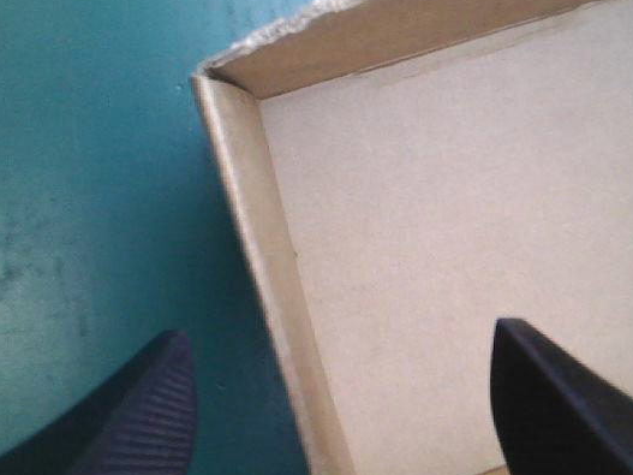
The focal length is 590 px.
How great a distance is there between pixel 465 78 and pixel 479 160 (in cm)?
3.4

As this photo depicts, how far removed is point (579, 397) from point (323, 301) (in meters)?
0.168

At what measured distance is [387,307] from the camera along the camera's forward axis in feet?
0.826

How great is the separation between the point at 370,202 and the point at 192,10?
0.338 feet

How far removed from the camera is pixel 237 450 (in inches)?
10.09

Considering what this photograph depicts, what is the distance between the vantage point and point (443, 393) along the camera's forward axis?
0.848 feet

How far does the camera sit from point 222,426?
0.255 meters

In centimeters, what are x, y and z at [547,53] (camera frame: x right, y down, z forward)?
(9.5, -7.6, 24.0)

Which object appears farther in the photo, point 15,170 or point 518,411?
point 15,170

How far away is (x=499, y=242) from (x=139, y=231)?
0.149m

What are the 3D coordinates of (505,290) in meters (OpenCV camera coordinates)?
(0.081, 0.023, 0.254)

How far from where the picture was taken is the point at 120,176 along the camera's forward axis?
238mm

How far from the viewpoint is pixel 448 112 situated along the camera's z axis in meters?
0.241

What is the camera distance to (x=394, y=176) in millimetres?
243

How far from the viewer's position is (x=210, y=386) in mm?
252

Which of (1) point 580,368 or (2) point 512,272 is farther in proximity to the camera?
(2) point 512,272

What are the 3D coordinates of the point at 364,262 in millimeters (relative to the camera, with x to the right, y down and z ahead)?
(20, 11, 247)

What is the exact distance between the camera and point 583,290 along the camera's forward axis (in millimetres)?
256

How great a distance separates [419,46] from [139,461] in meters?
0.176

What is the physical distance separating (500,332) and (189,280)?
0.159 meters

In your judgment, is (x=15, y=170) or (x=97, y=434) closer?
(x=97, y=434)
